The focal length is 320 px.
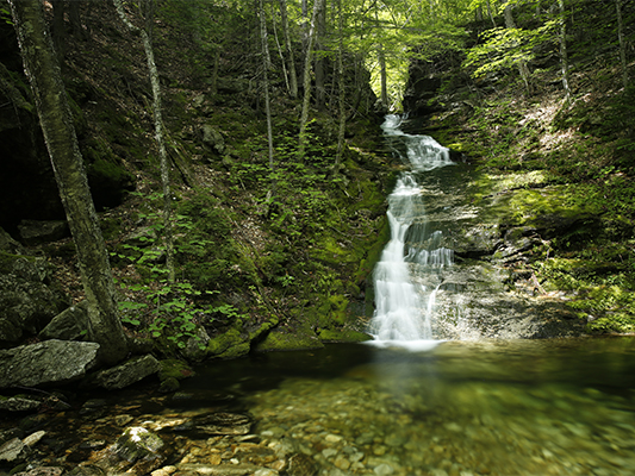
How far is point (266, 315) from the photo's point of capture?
7679 mm

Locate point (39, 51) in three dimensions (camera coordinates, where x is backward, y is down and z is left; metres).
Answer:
(-3.64, -2.14, 3.19)

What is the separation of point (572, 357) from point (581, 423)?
109 inches

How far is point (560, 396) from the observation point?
14.8 ft

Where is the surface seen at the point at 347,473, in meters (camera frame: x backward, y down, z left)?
(-2.99, 2.20, -0.28)

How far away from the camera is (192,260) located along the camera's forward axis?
744cm

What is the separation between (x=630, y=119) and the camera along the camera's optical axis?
9.62m

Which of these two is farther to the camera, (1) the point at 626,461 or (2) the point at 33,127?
(2) the point at 33,127

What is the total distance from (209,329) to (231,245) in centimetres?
225

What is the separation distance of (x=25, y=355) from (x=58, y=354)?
0.33m

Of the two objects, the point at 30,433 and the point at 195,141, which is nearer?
the point at 30,433

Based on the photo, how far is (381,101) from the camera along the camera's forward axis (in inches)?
1061

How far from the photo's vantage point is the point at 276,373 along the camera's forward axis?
5.87m

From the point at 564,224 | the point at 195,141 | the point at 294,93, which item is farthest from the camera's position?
the point at 294,93

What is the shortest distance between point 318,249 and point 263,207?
2.35 meters

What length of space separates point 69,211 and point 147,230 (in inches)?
121

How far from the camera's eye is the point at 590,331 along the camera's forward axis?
23.7 ft

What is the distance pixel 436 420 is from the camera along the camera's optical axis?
396 cm

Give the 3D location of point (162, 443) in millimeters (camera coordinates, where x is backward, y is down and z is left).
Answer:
(-3258, 2106, 1588)

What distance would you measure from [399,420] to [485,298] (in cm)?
540

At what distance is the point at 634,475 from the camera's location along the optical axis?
9.52 ft

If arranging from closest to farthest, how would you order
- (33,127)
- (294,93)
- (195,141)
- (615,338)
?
(33,127) < (615,338) < (195,141) < (294,93)

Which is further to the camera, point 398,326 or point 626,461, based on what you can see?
point 398,326
